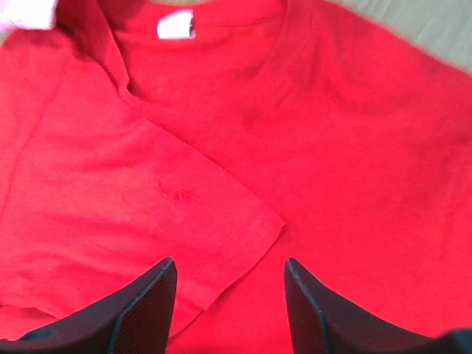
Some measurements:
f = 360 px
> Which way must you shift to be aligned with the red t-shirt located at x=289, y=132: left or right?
right
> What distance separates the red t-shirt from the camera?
25.1 cm
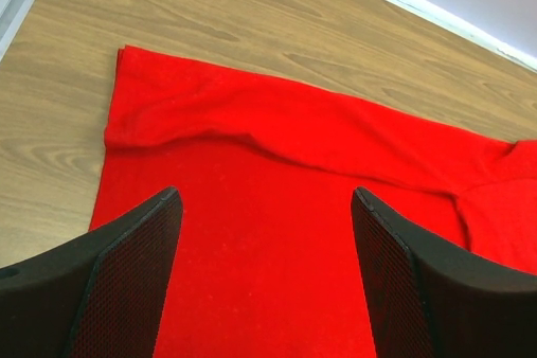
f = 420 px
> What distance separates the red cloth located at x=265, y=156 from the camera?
38.1 cm
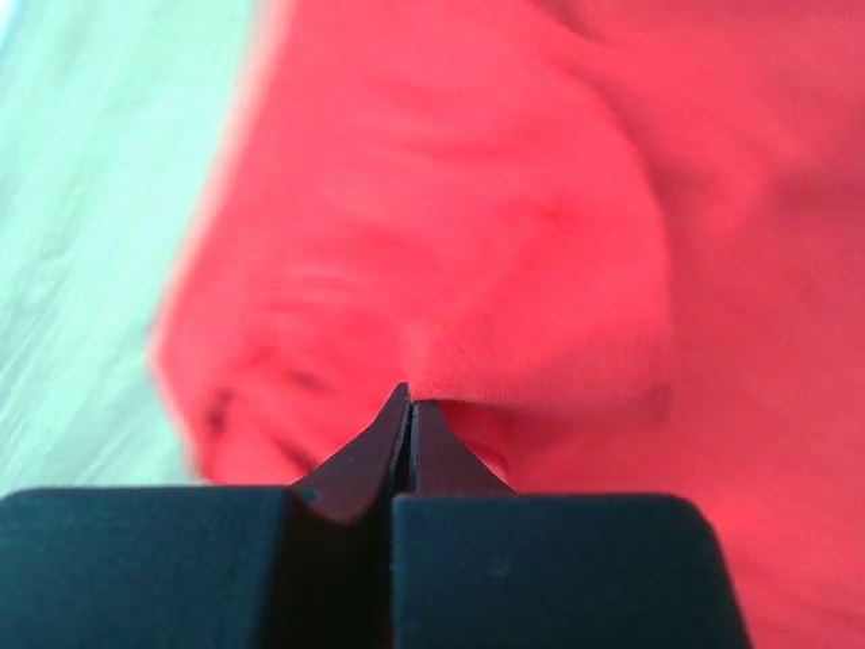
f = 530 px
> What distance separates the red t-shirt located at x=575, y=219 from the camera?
19.3 cm
